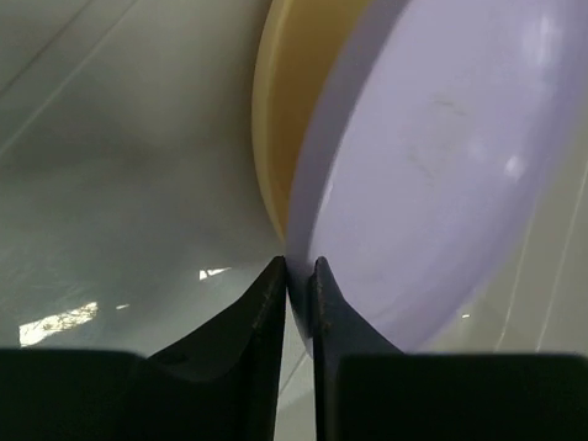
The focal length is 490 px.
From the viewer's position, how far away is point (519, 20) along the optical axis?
7.25 inches

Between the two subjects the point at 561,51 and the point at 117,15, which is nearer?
the point at 117,15

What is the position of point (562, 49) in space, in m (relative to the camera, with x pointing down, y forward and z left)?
(-0.078, 0.211, -0.122)

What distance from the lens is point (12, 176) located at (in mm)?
139

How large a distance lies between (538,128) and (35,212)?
223 mm

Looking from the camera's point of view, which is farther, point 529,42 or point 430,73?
point 529,42

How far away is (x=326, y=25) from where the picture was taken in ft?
0.594

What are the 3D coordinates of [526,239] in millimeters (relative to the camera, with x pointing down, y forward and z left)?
(16, 396, -196)

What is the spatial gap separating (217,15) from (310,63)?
0.037m

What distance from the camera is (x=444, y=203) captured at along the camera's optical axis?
0.707ft

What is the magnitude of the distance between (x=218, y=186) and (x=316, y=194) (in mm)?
75

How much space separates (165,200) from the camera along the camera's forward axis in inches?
6.94

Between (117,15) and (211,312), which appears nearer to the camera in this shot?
(117,15)

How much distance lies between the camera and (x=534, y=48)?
202 millimetres

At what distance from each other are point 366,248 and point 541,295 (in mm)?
285

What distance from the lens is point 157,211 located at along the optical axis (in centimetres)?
17.5

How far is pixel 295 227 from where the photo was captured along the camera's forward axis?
0.133 meters

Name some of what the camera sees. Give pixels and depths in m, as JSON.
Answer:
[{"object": "yellow-orange plate", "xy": [307, 69], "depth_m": 0.178}]
